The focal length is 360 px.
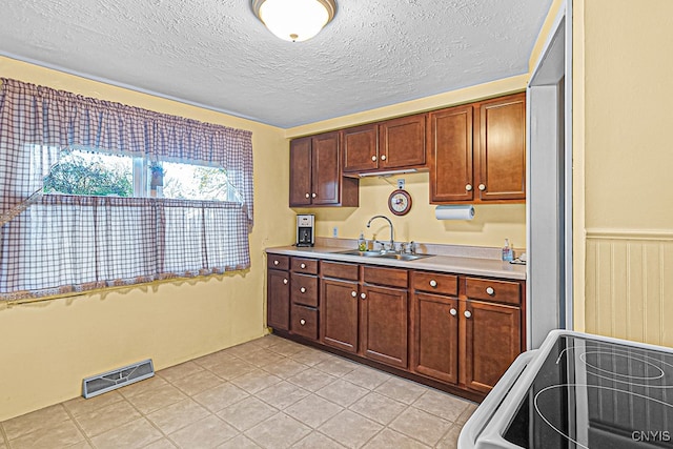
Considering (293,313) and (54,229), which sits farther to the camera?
(293,313)

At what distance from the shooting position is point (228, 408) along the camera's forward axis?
2355mm

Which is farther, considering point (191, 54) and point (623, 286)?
point (191, 54)

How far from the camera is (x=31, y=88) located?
227 cm

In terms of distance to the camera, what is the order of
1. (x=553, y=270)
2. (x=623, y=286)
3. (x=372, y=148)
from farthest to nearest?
(x=372, y=148)
(x=553, y=270)
(x=623, y=286)

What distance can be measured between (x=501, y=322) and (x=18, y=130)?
3.27m

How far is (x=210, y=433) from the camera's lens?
2074 mm

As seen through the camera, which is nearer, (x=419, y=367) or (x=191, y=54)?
(x=191, y=54)

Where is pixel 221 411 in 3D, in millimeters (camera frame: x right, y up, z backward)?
(-750, -1219, -2316)

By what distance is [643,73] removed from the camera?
1.17 metres

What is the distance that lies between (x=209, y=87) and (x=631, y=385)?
2938mm

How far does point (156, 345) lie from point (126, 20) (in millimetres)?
2365

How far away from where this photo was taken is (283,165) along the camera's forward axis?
4.00 meters

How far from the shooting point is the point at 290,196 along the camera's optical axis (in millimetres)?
4004

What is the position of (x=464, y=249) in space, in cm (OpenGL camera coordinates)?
(108, -21, -301)

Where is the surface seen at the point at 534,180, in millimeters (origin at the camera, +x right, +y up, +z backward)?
(1265, 282, -2270)

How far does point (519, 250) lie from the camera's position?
273cm

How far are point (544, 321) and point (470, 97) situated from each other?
1.67 m

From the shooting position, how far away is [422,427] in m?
2.15

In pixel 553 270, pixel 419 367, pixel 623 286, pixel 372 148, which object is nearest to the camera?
pixel 623 286

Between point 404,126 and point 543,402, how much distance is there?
2.62m

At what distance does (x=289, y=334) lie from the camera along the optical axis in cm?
364

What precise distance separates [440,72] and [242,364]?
2.80 meters
